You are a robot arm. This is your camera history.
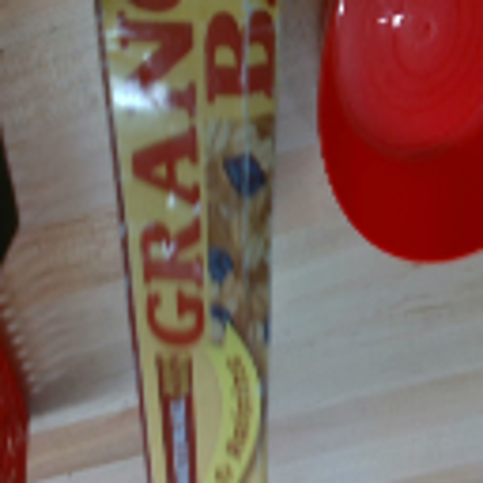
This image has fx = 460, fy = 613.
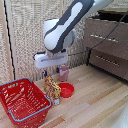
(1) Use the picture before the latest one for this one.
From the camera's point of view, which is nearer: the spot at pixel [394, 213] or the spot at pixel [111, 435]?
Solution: spot at pixel [394, 213]
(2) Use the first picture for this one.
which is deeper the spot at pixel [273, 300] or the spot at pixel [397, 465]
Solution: spot at pixel [397, 465]
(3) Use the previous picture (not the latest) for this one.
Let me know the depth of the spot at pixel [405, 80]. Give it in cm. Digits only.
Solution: 23.1
